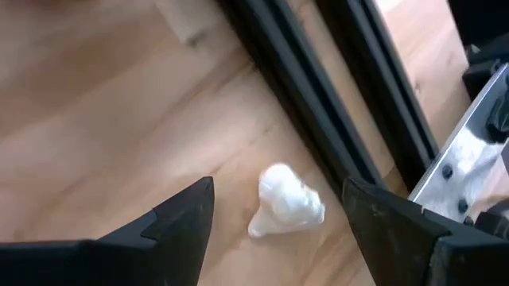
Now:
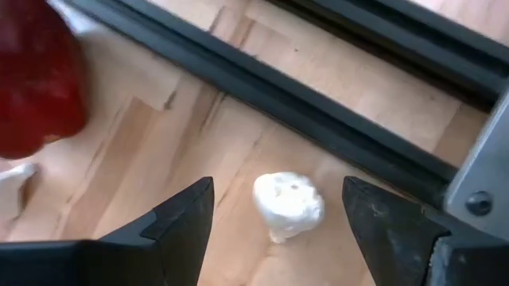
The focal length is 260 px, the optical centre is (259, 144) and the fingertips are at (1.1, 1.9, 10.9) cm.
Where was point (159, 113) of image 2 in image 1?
[180, 44]
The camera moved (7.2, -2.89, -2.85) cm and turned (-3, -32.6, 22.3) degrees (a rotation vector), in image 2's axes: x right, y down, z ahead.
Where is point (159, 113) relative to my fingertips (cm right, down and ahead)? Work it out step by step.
In image 1: (180, 44)
Lens distortion: small
Without the rotation = (180, 44) rotated by (3, 32.6, -22.3) degrees = (294, 41)
Disparity in x = 294 - 159 = 135 px
Pixels from centre = 294 - 259 = 35 px
Depth = (focal length · move right - pixels from centre · move ahead) / disparity = (260 · 7.2 - 35 · (-2.85)) / 135 = (1872 - (-99.75)) / 135 = 1971.75 / 135 = 14.6 cm
Right of the camera = (x - centre x) · depth / focal length = (159 - 259) · 14.6 / 260 = -5.6 cm
Down from the camera = (y - centre y) · depth / focal length = (113 - 144) · 14.6 / 260 = -1.7 cm
Offset = (right, down, depth) - fingertips = (-5.6, -1.7, 14.6) - (1.1, 1.9, 10.9) = (-6.7, -3.6, 3.7) cm
Between the fingers? no
